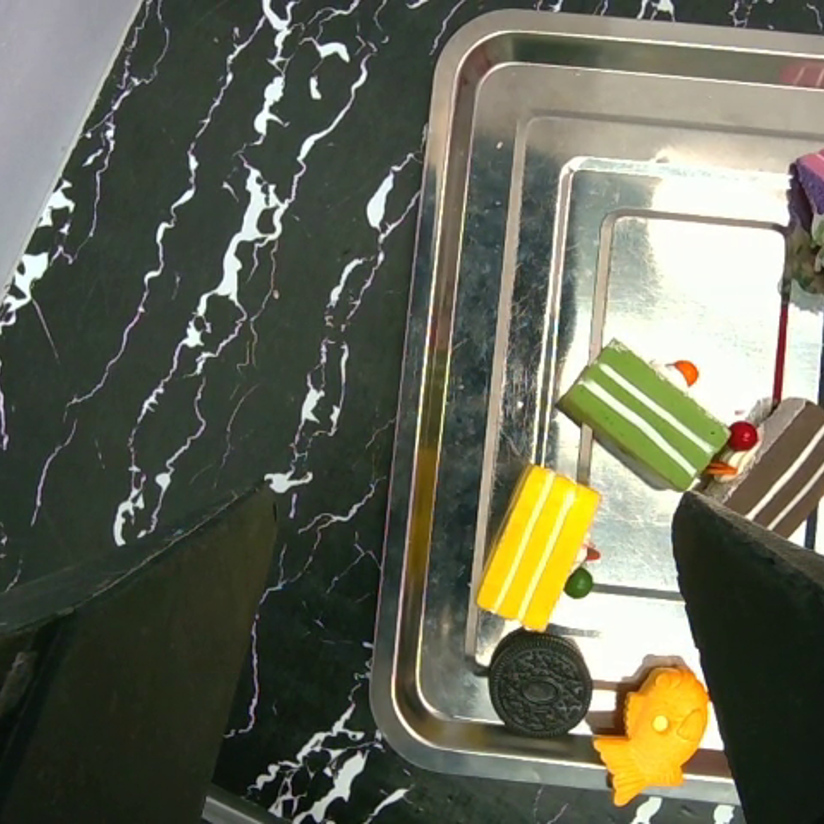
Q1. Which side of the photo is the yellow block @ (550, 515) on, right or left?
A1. Right.

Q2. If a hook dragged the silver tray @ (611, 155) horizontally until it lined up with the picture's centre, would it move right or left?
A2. Left.

